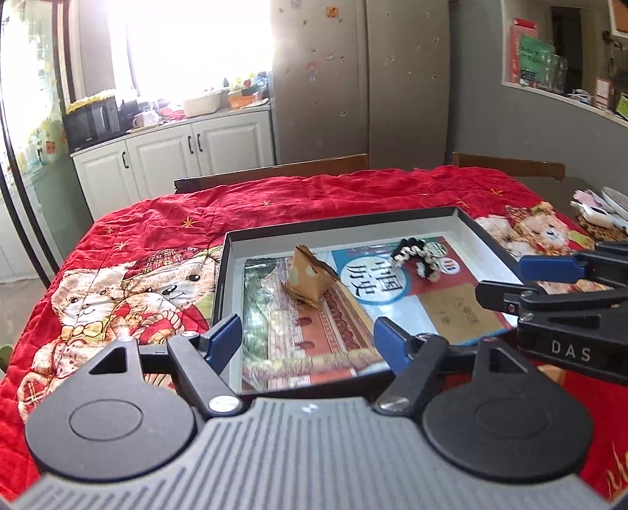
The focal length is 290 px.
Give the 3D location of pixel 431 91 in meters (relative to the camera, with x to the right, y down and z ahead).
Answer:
(0.615, -0.805, 1.245)

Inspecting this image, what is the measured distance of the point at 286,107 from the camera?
1.210 meters

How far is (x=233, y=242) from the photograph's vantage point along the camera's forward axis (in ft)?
1.154

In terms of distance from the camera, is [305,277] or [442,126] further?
[442,126]

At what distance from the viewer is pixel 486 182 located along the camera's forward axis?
537 millimetres

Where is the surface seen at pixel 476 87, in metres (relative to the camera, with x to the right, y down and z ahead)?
(0.825, -0.812, 1.123)

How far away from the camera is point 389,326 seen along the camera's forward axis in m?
0.125

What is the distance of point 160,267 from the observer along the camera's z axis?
1.178 ft

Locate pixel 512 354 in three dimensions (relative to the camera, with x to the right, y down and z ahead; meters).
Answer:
(0.066, 0.035, 0.075)

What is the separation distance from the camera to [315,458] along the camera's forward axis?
43mm

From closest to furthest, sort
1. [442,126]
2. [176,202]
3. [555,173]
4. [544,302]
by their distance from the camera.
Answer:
[544,302] < [176,202] < [555,173] < [442,126]

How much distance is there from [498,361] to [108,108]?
77.78 inches

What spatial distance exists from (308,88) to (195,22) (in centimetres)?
121.3

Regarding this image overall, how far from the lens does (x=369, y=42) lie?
42.43 inches

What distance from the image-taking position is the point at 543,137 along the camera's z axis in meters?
0.830

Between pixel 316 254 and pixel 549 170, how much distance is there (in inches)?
35.46

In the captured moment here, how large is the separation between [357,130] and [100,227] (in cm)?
118.9

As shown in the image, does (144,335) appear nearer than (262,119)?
Yes

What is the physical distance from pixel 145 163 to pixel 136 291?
5.096 ft

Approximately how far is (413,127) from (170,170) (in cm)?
140.8

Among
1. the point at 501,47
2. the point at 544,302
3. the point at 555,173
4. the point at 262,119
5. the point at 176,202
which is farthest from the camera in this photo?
the point at 262,119

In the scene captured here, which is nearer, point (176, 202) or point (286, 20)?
point (176, 202)

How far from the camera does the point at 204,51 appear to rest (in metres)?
1.597
